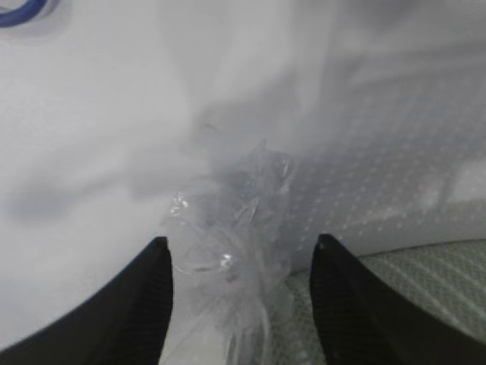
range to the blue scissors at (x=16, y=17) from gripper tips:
0.10 m
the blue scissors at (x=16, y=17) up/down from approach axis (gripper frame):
up by 0.07 m
